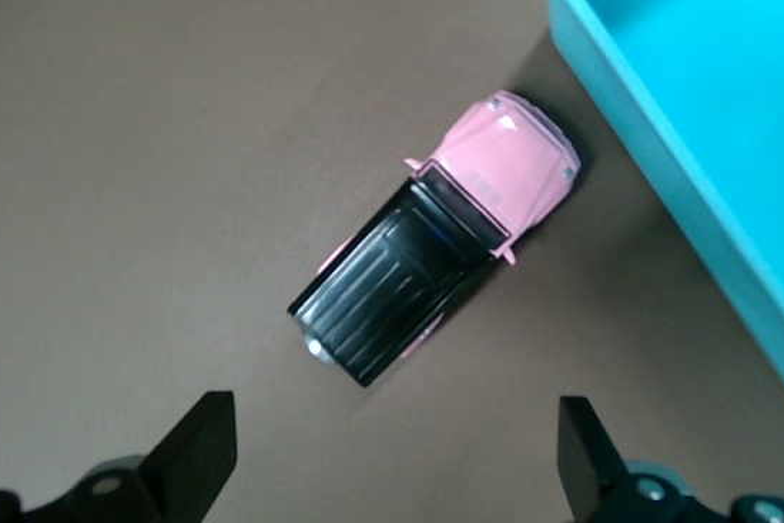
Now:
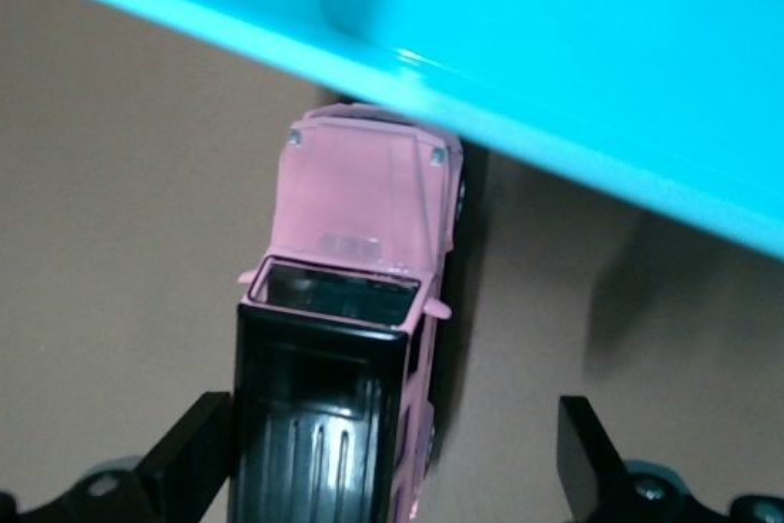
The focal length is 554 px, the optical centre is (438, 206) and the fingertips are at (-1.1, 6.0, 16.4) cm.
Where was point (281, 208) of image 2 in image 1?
[456, 136]
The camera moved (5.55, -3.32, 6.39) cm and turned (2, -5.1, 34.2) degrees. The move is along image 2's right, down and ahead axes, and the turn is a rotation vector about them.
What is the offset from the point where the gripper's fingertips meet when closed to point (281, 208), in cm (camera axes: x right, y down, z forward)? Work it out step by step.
Match in image 1: (456, 136)
Lens distortion: small
Corrected for the turn = (456, 136) rotated by (-2, 5.1, -34.2) degrees = (466, 142)
Parallax in x = 466 − 281 = 185 px
Pixels from centre = 466 − 438 = 28 px
Depth = (focal length × move right − pixels from centre × move ahead) / parallax = (554 × 5.55 − 28 × 6.39) / 185 = (3074.7 − 178.92) / 185 = 2895.78 / 185 = 15.7 cm
Right of the camera = (x − centre x) × depth / focal length = (281 − 438) × 15.7 / 554 = -4.4 cm
Down from the camera = (y − centre y) × depth / focal length = (208 − 206) × 15.7 / 554 = 0.1 cm
From the fingertips = (right, down, depth) − fingertips = (-4.4, 0.1, 15.7) − (-1.1, 6.0, 16.4) = (-3.3, -5.9, -0.7) cm
Between the fingers? no
